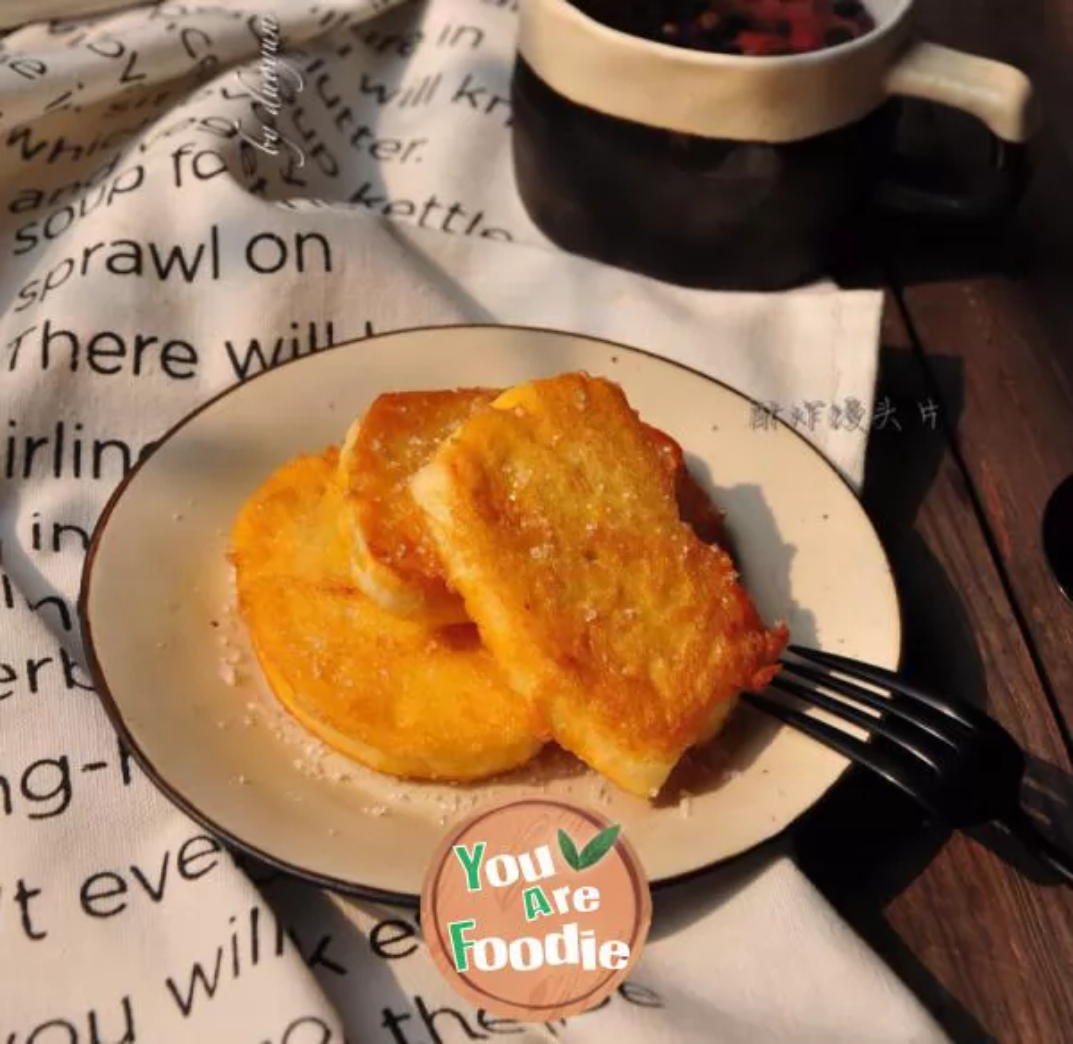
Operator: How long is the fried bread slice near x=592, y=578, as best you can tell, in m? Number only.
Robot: 0.087
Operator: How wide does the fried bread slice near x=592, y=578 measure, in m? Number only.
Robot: 0.051
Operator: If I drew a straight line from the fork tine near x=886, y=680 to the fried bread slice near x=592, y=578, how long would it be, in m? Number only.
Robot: 0.071
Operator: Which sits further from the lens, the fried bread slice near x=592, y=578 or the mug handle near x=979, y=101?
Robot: mug handle
